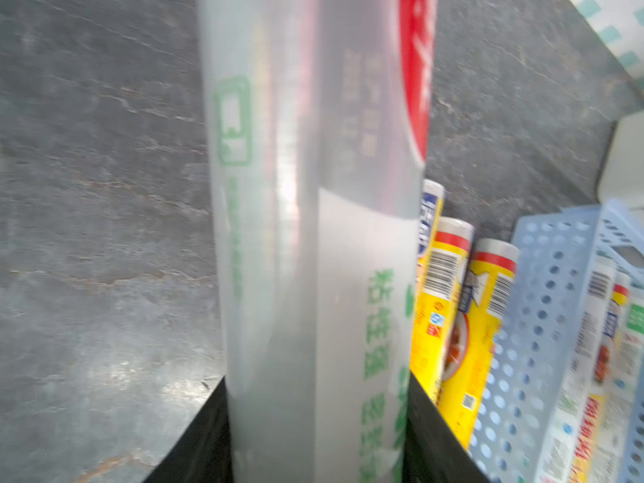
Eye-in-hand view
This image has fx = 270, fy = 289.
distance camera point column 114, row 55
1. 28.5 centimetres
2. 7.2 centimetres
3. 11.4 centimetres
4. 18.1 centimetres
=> 4.
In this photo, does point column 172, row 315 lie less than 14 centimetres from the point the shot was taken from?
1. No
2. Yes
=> 1.
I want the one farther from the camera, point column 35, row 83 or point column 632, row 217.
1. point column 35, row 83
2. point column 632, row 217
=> 2.
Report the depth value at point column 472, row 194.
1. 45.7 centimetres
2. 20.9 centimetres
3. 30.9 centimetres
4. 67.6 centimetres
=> 3.
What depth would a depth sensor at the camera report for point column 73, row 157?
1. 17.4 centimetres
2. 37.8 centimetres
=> 1.
